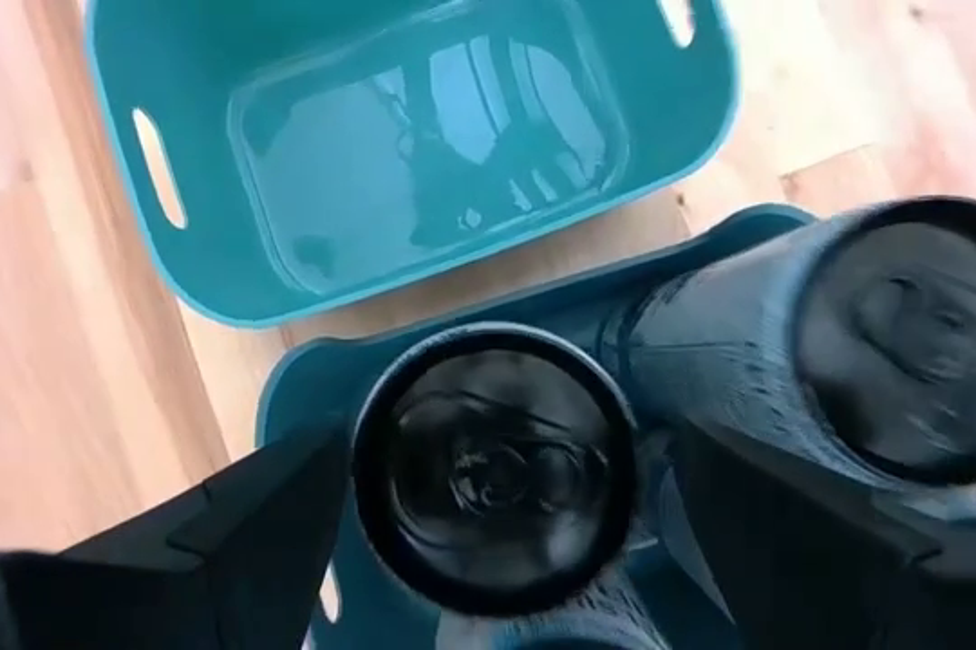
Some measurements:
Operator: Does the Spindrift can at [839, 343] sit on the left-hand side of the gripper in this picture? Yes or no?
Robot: No
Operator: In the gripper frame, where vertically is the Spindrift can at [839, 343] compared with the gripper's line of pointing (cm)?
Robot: Up: 1.4 centimeters
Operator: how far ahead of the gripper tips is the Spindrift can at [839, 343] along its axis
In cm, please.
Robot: Roughly 0.6 centimeters
